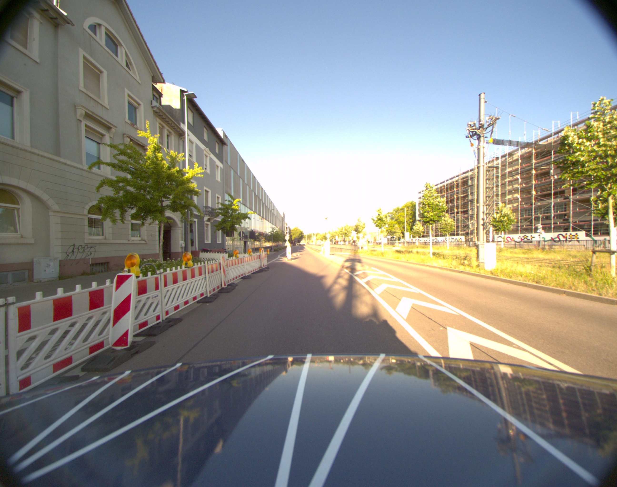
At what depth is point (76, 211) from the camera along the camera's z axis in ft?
32.6

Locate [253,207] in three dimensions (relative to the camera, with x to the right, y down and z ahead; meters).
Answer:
(-12.31, -8.35, 47.07)

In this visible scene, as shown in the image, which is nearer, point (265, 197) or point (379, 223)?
point (379, 223)

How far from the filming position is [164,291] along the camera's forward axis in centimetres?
428

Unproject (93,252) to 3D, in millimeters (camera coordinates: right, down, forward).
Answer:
(-10738, 346, 10740)

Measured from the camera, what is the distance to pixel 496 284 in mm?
7684

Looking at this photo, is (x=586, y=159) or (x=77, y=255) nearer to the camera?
(x=586, y=159)

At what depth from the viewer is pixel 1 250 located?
7.58 m

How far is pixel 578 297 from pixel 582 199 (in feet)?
166

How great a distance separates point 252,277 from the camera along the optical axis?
11193 mm

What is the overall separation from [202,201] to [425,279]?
71.7 feet

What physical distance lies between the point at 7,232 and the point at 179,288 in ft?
30.1

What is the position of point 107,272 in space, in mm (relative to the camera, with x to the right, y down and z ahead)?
(-10783, 1423, 11574)

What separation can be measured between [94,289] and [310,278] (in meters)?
8.45

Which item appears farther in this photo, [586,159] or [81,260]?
[81,260]

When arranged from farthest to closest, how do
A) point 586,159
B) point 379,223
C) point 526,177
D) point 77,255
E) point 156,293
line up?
point 526,177 → point 379,223 → point 77,255 → point 586,159 → point 156,293

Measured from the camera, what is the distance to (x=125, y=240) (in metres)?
12.7

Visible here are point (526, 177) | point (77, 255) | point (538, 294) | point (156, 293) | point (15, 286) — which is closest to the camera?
point (156, 293)

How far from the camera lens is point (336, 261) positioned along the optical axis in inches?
728

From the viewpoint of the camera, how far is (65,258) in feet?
31.1

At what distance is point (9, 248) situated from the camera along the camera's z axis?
306 inches

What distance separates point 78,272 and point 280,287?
9.61 m

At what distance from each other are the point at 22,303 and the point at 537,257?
31.4 m
